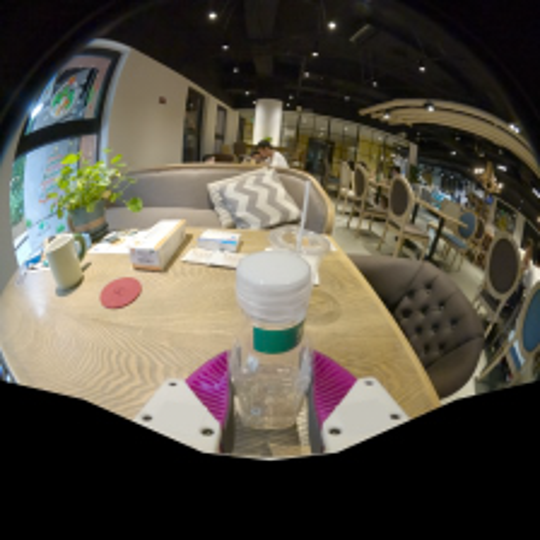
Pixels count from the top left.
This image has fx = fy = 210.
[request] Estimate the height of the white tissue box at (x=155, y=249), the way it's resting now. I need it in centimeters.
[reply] 5.1
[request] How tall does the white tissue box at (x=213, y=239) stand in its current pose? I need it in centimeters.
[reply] 2.3
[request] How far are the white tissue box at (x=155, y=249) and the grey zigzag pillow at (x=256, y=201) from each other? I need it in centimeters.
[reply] 89.3
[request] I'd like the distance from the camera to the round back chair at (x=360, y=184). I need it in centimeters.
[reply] 246.6
